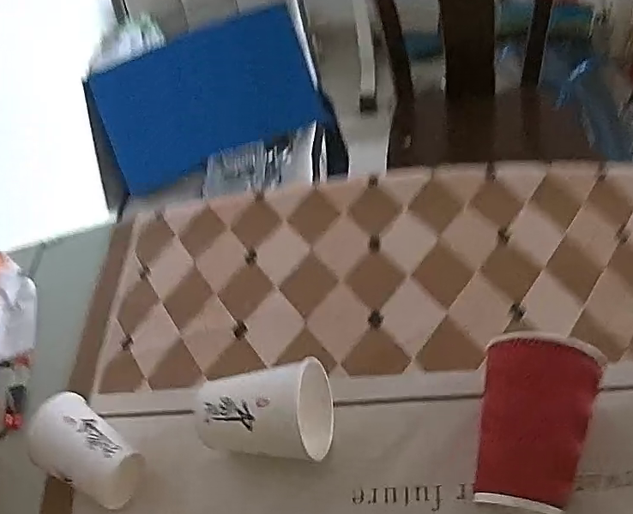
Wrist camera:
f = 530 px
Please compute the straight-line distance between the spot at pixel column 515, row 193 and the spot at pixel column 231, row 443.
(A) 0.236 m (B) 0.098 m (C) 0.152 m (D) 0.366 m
D
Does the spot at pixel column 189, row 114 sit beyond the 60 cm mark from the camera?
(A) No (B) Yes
B
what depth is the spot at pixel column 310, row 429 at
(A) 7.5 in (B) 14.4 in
B
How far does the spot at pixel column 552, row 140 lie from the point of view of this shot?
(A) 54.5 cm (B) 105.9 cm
B
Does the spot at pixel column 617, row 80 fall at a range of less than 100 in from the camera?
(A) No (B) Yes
B
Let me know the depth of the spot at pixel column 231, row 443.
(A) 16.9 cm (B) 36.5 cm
B
